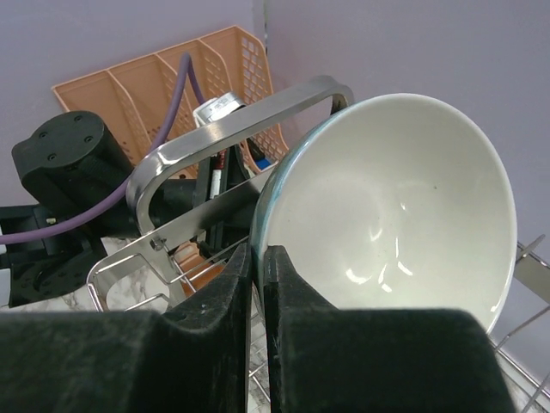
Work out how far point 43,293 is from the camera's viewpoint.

roughly 28.2 centimeters

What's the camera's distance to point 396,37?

roughly 44.0 centimeters

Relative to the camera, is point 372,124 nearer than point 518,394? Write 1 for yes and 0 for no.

1

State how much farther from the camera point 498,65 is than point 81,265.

roughly 7.7 centimeters

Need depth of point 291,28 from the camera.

roughly 58.9 centimeters

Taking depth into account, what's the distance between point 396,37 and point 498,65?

roughly 13.4 centimeters

